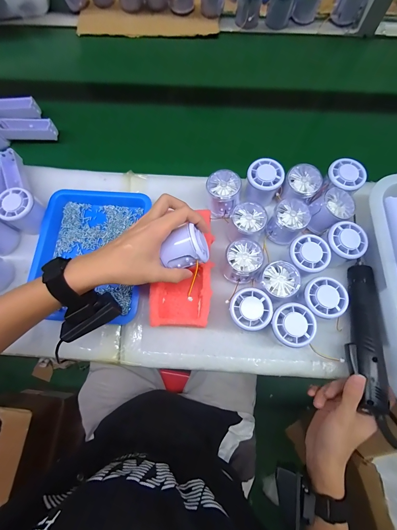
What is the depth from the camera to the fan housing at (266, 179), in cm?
41.1
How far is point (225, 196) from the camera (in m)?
0.387
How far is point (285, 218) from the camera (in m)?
0.369
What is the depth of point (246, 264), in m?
0.351
